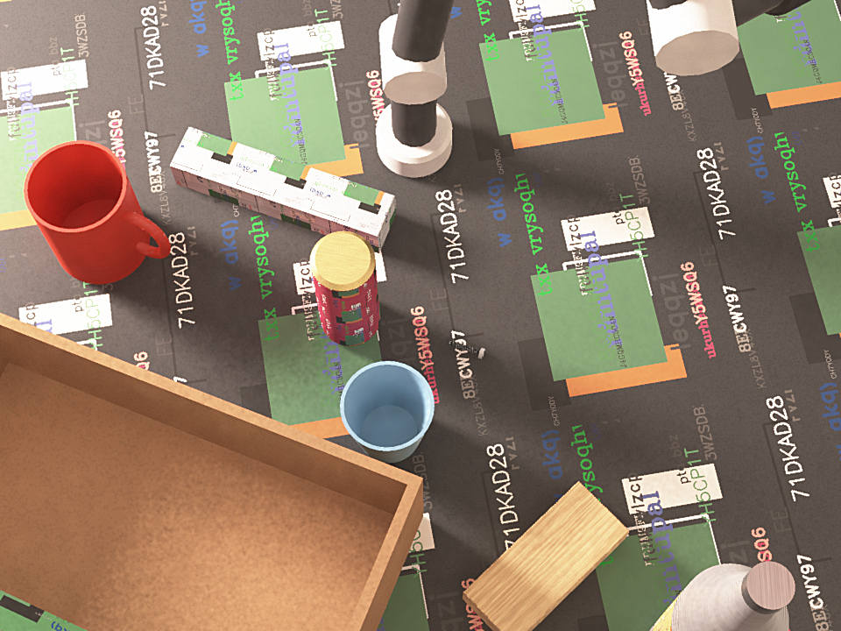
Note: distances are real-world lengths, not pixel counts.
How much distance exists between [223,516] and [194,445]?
6.8 centimetres

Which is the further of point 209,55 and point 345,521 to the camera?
point 209,55

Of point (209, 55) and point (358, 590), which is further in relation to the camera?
point (209, 55)

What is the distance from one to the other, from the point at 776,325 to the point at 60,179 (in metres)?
0.647

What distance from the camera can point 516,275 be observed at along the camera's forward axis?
129.6 centimetres

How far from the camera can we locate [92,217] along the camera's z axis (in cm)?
131.6

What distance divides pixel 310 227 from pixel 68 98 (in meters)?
0.273

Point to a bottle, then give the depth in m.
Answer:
[732,600], 0.930 m

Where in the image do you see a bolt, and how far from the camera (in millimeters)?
(469, 349), 1263 millimeters

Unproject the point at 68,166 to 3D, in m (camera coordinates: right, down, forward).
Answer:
(-0.308, -0.131, 1.254)

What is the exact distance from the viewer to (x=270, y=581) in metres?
1.191

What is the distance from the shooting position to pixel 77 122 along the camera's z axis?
1.357 meters

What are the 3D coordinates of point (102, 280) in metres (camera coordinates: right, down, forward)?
(-0.285, -0.031, 1.289)

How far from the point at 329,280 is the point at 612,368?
27.7 centimetres

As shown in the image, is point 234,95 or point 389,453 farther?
point 234,95

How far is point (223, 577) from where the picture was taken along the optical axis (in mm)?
1193

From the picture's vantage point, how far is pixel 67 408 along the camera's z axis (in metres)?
1.248

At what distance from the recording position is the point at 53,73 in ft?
4.520

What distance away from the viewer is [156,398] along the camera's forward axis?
1.170 m
